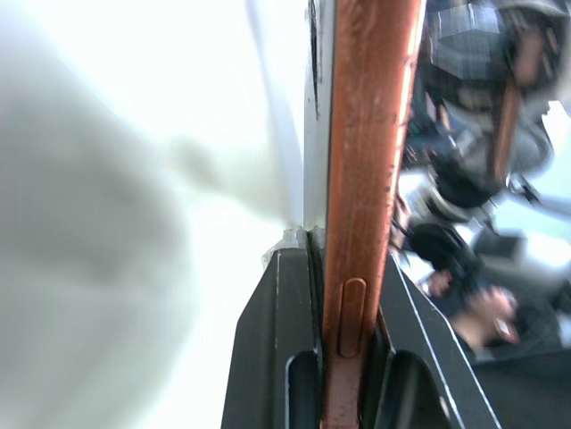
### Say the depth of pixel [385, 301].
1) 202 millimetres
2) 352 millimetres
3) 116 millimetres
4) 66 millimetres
4) 66 millimetres

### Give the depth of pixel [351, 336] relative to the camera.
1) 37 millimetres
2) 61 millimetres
2) 61 millimetres

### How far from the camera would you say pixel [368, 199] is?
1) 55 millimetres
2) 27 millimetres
1) 55 millimetres

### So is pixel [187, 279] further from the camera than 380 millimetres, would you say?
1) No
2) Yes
1) No

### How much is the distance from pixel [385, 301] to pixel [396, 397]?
16 millimetres.

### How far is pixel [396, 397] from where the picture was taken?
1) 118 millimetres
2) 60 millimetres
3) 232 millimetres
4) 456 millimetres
2) 60 millimetres

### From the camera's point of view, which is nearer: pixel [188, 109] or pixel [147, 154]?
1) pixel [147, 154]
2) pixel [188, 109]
1) pixel [147, 154]

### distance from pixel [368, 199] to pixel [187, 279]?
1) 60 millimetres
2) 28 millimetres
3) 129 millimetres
3) 129 millimetres

